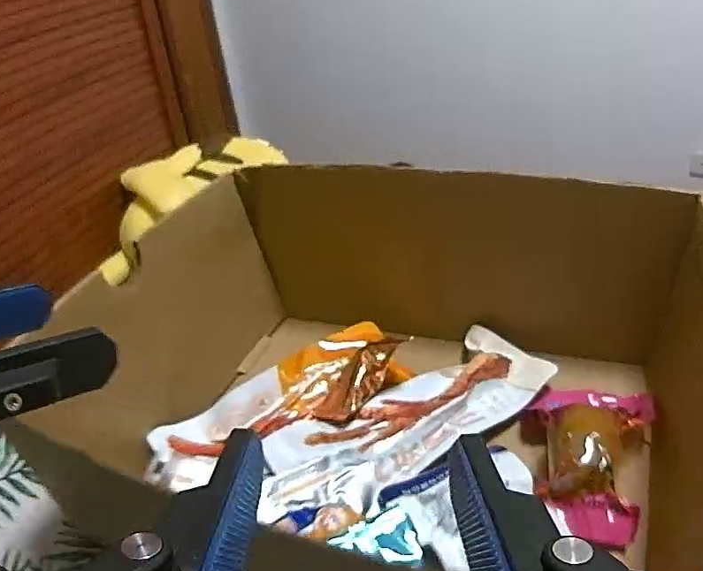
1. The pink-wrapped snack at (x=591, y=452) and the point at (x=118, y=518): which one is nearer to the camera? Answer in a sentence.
It's the point at (x=118, y=518).
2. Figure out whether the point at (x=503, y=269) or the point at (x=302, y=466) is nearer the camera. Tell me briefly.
Going with the point at (x=302, y=466).
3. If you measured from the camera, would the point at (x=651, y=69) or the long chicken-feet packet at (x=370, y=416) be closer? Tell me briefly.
Should be the long chicken-feet packet at (x=370, y=416).
